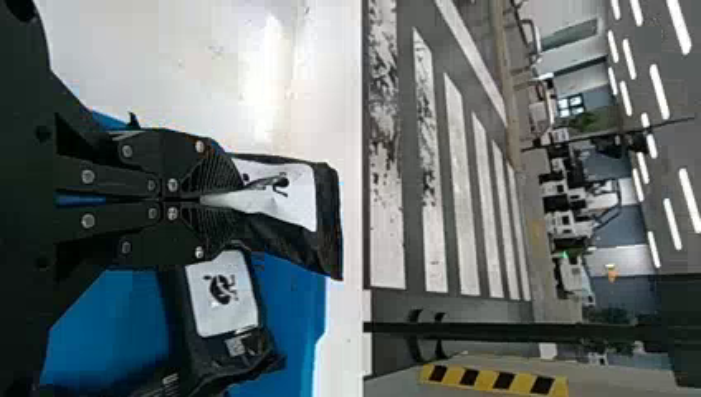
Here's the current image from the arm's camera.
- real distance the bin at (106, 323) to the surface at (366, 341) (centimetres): 169.2
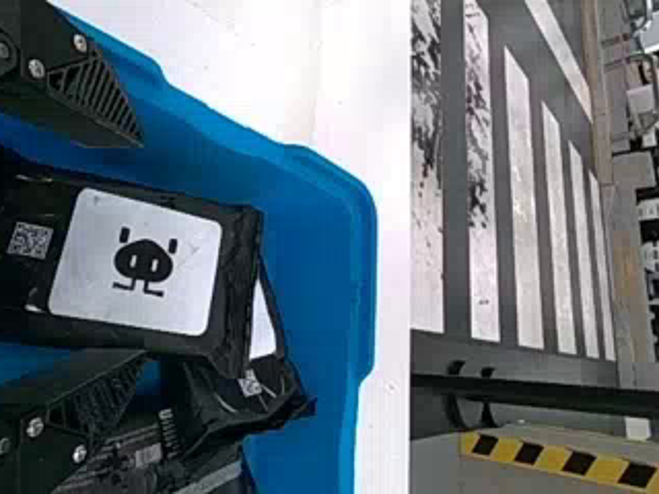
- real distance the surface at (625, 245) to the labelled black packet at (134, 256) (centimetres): 680.5
